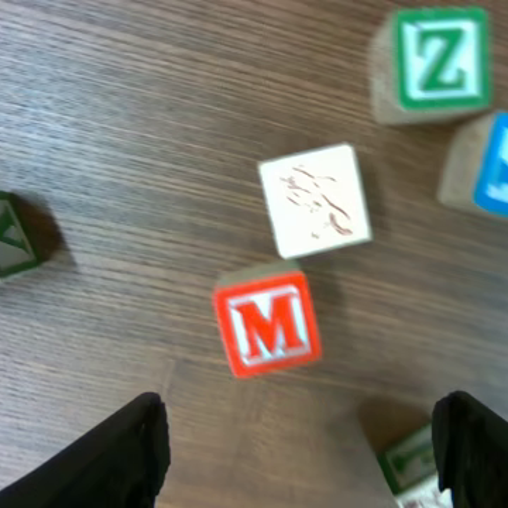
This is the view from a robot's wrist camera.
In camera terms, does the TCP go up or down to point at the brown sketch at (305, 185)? up
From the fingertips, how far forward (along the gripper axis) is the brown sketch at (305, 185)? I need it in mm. 68
